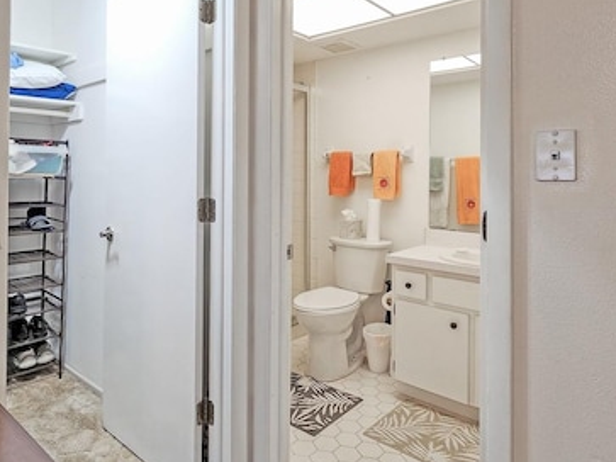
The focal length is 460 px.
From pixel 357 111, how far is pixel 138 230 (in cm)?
210

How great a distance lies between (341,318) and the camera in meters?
2.90

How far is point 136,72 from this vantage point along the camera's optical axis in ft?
6.14

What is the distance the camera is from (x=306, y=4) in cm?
253

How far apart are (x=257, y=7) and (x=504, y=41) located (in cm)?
89

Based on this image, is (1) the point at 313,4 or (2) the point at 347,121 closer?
(1) the point at 313,4

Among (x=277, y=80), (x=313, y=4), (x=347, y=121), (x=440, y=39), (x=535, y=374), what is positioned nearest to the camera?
(x=535, y=374)

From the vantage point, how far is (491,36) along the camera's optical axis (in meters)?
1.13

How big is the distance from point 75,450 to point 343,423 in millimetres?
1252

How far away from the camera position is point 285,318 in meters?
1.73

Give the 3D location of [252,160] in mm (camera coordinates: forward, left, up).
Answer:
(1650, 209, 264)

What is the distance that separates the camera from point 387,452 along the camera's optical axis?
2267mm

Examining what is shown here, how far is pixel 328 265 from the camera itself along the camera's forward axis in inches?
150

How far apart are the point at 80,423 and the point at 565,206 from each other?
2.27 meters

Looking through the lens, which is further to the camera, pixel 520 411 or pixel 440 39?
pixel 440 39

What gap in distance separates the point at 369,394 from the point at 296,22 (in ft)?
7.55

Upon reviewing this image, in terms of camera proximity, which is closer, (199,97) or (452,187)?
(199,97)

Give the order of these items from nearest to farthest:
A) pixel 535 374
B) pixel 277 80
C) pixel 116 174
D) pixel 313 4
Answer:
pixel 535 374, pixel 277 80, pixel 116 174, pixel 313 4

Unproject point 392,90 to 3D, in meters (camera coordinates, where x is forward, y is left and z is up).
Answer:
(3.24, -0.60, 1.02)

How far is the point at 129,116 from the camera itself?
75.7 inches

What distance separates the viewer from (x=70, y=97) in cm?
256

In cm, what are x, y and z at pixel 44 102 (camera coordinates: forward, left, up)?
(243, 150, 73)

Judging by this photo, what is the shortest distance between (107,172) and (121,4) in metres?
0.78
